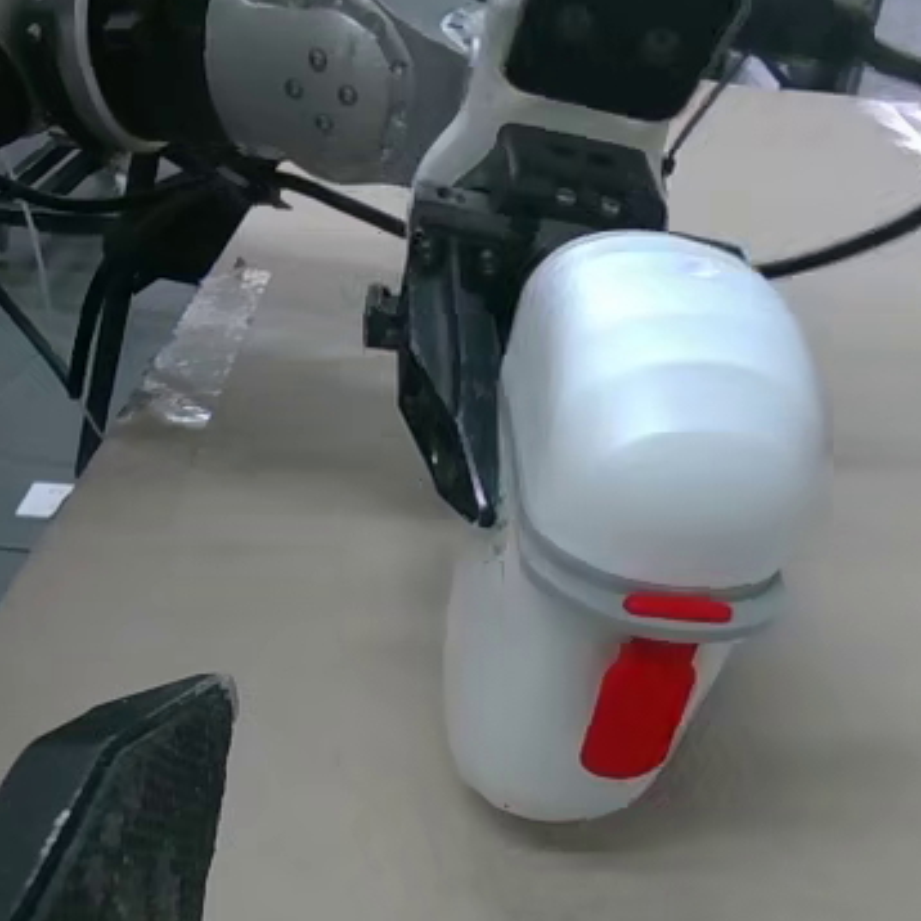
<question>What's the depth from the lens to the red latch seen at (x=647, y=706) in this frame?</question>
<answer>Close to 16.1 cm.</answer>
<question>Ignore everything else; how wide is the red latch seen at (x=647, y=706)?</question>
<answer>Probably around 1.4 cm.</answer>
